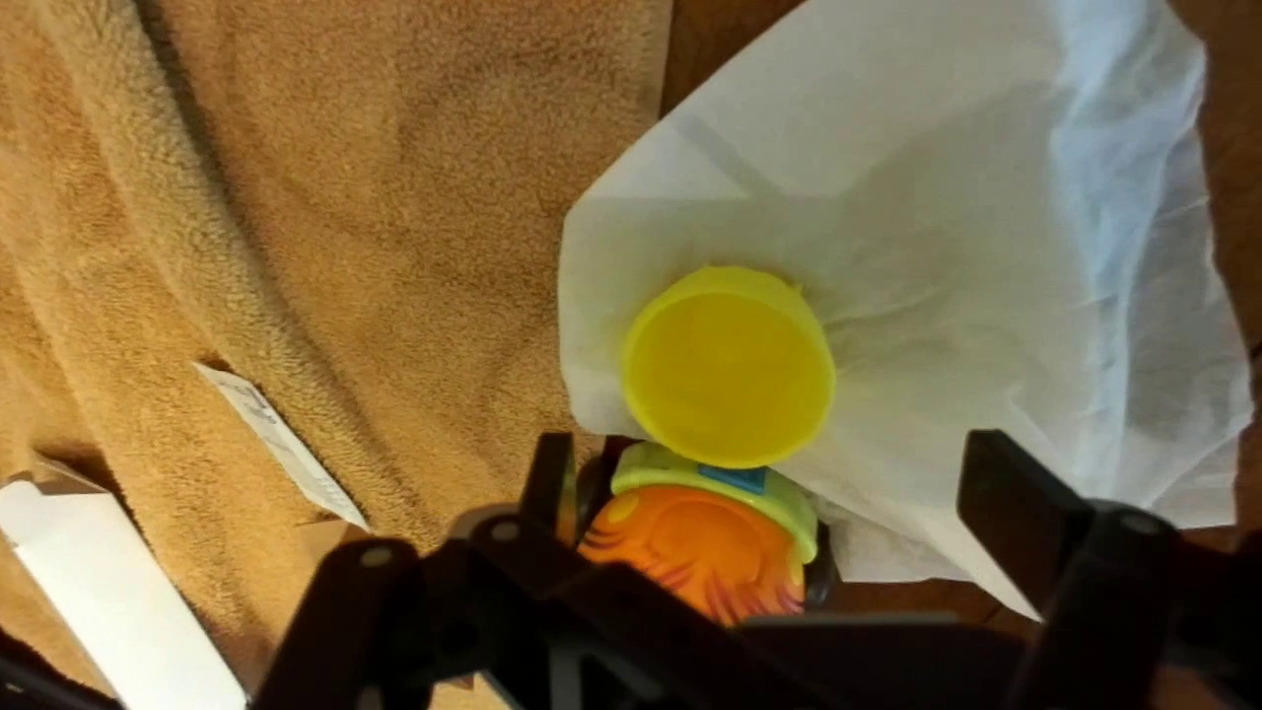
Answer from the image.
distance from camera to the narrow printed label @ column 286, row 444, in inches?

The narrow printed label @ column 286, row 444 sits about 11.2 inches away.

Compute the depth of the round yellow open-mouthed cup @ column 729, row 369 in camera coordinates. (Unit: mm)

204 millimetres, roughly.

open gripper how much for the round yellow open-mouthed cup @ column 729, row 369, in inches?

About 2.4 inches.

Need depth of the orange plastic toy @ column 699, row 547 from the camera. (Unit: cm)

It's about 22.9 centimetres away.

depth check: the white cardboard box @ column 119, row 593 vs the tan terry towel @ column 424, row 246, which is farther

the white cardboard box

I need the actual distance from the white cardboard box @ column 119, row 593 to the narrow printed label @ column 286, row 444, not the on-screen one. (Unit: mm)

Looks like 149 millimetres.

